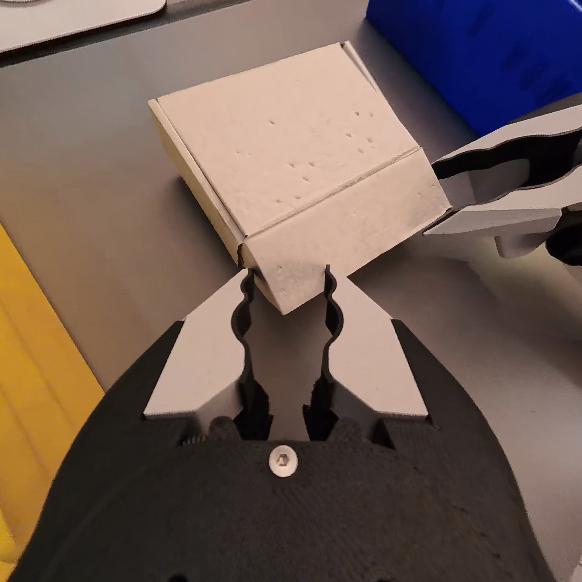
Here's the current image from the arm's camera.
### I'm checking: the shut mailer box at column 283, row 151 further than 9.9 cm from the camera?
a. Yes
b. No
a

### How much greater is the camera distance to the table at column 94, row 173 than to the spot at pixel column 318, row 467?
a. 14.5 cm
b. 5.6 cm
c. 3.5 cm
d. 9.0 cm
a

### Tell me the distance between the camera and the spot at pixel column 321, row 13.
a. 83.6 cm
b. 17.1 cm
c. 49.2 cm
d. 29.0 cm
d

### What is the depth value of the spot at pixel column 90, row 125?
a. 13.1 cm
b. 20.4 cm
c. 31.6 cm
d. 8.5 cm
b

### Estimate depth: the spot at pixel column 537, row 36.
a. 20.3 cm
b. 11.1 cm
a

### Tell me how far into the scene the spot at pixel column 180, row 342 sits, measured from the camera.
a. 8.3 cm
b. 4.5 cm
a

